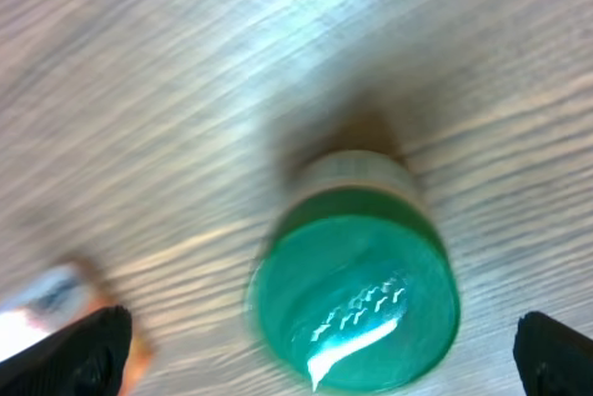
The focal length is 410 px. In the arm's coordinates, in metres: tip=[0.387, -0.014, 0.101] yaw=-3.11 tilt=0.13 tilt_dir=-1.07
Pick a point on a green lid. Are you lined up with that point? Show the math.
Green lid: pixel (353, 302)
Where the gripper would land: (329, 277)
Error right in the picture ~ 0.007 m
Error up in the picture ~ -0.007 m
Picture right, in the arm's axes = (cos(yaw), sin(yaw)) = (cos(-3.11), sin(-3.11)) = (-1.000, -0.032)
Picture up, in the arm's axes = (-sin(yaw), cos(yaw)) = (0.032, -1.000)
Move = error right * picture right + error up * picture up = 0.007 * (-1.000, -0.032) + (-0.007) * (0.032, -1.000) = (-0.007, 0.007) m
Goal = tip + move = (0.387, -0.014) + (-0.007, 0.007) = (0.380, -0.007) m
Distance to move = sqrt((-0.007)**2 + 0.007**2) = 0.010 m
Lined up (within 0.02 m)? 0.010 < 0.02, so yes
